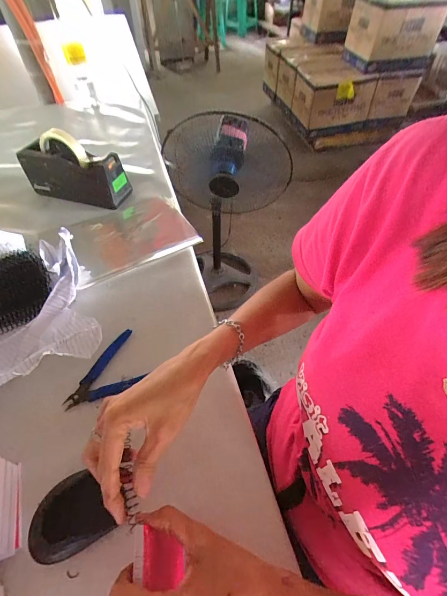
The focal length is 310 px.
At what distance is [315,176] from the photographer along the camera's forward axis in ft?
6.76

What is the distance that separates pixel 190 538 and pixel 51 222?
58.4 cm

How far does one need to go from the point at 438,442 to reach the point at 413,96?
2216mm

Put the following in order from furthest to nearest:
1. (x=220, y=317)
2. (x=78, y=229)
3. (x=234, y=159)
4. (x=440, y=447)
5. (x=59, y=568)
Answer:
(x=220, y=317)
(x=234, y=159)
(x=78, y=229)
(x=59, y=568)
(x=440, y=447)

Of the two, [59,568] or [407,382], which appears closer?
[407,382]

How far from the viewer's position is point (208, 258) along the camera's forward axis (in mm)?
1623

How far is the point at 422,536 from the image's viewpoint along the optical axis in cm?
20.6

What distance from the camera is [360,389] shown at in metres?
0.24

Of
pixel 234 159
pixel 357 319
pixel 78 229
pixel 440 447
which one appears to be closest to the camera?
pixel 440 447

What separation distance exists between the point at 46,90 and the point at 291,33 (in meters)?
1.87

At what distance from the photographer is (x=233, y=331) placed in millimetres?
335

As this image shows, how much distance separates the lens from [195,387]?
0.938 ft

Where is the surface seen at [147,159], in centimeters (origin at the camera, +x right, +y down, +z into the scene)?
(-18.1, -33.0, 74.6)

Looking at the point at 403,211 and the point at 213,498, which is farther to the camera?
the point at 213,498

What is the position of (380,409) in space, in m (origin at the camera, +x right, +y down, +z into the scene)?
(0.116, 0.082, 0.229)

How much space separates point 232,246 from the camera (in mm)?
1596

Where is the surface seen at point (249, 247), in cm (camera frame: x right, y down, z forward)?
(13.8, -26.8, 165.3)

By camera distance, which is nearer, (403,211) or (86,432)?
(403,211)

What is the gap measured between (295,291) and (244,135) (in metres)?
0.69

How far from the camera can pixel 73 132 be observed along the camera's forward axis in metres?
0.88

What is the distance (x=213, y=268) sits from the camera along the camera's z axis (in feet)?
5.06

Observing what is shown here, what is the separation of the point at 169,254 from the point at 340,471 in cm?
41.1

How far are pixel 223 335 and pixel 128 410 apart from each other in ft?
0.38
